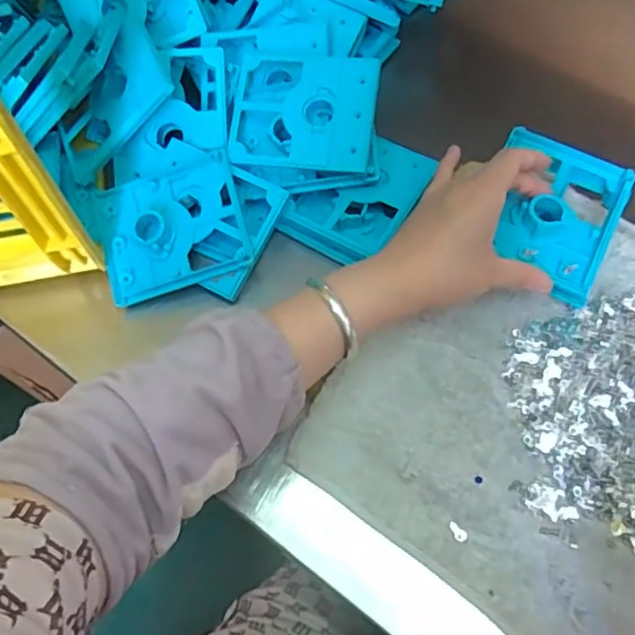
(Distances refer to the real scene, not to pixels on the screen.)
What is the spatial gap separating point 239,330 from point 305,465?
133mm

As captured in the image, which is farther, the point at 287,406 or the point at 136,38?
the point at 136,38

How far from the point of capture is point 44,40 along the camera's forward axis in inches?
19.11

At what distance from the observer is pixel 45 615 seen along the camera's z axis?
9.09 inches

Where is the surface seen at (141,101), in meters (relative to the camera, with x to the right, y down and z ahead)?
(-0.137, -0.168, 0.474)

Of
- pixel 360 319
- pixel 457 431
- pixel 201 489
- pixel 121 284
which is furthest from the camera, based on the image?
pixel 121 284

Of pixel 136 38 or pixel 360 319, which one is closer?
pixel 360 319

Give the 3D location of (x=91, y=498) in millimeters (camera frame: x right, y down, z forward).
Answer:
(-106, 84, 285)

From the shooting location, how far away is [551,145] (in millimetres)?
476

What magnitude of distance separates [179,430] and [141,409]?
0.02m

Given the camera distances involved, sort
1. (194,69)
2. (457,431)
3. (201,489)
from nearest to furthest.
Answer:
(201,489), (457,431), (194,69)

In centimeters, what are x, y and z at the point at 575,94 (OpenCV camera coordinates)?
(24.7, -21.3, 58.3)

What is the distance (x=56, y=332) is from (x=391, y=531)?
0.34 meters

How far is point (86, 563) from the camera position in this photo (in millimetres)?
266

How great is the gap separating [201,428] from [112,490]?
2.06 inches

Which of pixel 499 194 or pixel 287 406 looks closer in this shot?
pixel 287 406

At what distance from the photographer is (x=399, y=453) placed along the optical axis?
40.9 cm

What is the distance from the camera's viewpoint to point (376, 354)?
0.44 meters

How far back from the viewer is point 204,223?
1.598 ft

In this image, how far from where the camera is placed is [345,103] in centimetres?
48.9

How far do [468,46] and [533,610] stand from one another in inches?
19.30

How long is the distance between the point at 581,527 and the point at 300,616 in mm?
270

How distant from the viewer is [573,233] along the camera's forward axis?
0.45m
